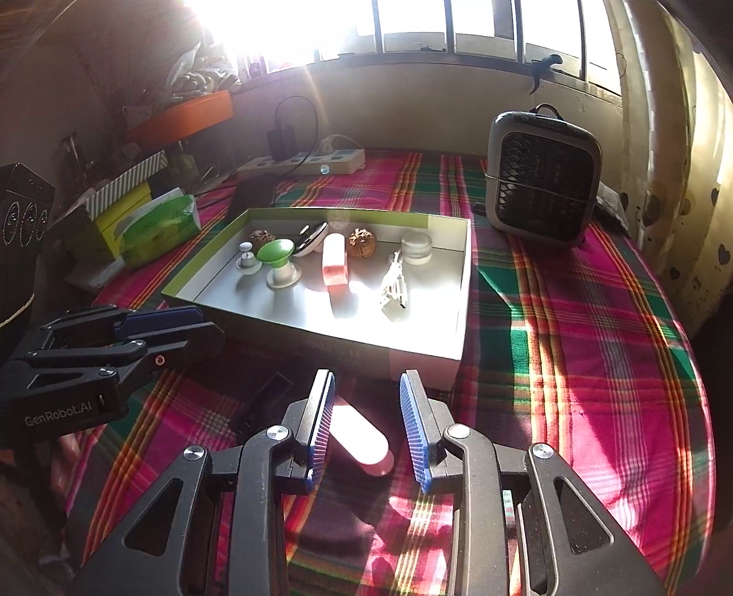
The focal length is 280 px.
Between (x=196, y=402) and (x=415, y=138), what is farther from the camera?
(x=415, y=138)

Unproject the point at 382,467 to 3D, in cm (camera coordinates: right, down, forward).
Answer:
(0.9, 7.6, 11.9)

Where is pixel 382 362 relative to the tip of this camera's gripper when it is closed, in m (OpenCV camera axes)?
(0.009, -0.006, 0.026)

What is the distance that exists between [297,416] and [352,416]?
5.4cm

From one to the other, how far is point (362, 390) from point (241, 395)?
3.24 inches

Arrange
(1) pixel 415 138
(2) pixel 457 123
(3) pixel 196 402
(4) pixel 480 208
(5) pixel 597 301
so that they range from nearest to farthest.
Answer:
(3) pixel 196 402, (5) pixel 597 301, (4) pixel 480 208, (2) pixel 457 123, (1) pixel 415 138

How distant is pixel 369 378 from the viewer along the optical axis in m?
0.172

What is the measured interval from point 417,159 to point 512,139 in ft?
0.967

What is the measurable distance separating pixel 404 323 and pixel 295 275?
10.8 centimetres

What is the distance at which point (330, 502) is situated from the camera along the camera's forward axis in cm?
12.1

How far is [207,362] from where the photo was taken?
0.629 feet

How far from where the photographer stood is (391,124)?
0.492 meters

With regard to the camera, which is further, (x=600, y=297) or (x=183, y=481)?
(x=600, y=297)

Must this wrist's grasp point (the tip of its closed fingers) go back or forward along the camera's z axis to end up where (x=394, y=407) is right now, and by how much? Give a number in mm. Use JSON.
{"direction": "forward", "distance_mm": 29}

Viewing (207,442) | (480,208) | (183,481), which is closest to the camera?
(183,481)

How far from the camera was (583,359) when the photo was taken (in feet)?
0.518

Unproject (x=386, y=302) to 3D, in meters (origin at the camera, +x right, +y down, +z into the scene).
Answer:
(0.017, -0.004, 0.215)

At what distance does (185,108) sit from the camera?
1.225 feet

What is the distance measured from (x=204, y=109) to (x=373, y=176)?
0.412m

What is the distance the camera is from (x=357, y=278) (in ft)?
0.777

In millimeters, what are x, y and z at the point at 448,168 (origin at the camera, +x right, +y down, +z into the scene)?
(144, -239, 429)

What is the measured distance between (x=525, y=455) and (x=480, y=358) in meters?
0.111

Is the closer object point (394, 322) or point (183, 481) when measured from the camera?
point (183, 481)

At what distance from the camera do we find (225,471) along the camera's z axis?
61 mm

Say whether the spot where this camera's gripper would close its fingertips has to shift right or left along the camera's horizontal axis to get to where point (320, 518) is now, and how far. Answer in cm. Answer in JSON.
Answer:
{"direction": "left", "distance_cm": 2.4}

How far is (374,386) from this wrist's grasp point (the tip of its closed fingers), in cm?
4.2

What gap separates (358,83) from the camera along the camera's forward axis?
441 mm
